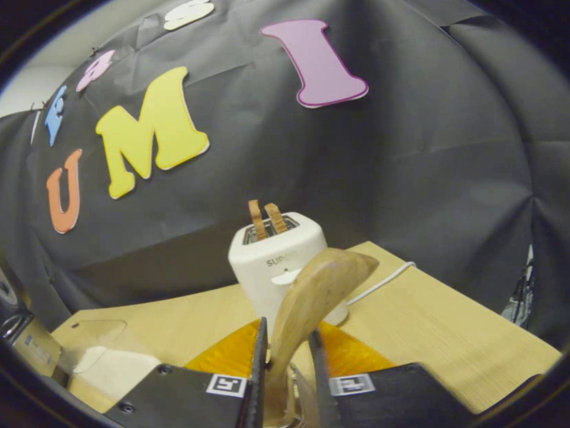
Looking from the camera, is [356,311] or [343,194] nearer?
[356,311]

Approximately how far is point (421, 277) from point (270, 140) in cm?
43.1

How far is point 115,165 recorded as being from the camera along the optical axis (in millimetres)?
508

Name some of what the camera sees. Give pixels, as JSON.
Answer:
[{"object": "wooden spoon", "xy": [313, 292]}]

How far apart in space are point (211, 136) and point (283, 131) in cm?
16.6

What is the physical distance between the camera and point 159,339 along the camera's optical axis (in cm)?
34.0

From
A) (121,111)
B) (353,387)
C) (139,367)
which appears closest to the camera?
(353,387)

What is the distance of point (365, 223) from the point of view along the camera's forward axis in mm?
532

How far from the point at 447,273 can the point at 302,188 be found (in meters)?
0.479

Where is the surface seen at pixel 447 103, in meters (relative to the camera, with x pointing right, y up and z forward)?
(0.393, 0.324, 0.381)

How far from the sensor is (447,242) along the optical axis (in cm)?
46.6

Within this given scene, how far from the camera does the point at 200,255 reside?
0.543m

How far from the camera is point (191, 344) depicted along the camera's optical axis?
306mm

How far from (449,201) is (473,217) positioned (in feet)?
0.302

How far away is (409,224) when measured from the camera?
0.496 m

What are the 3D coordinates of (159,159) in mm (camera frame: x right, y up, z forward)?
(-318, 168, 497)

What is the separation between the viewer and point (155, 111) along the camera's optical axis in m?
0.474
